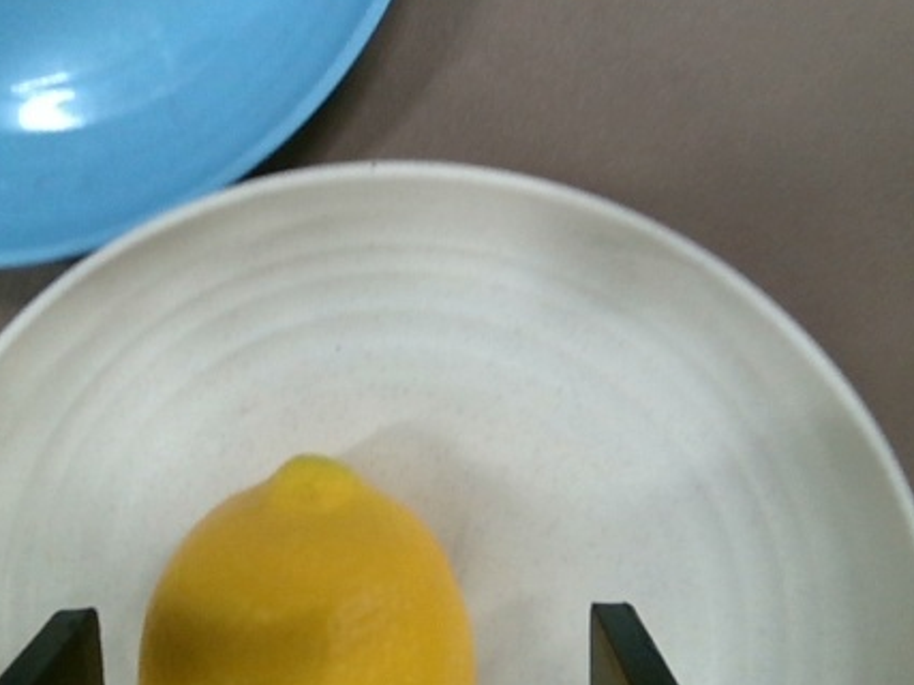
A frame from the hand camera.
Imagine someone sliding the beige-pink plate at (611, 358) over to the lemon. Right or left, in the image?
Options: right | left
left
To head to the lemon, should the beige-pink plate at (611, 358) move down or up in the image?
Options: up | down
down
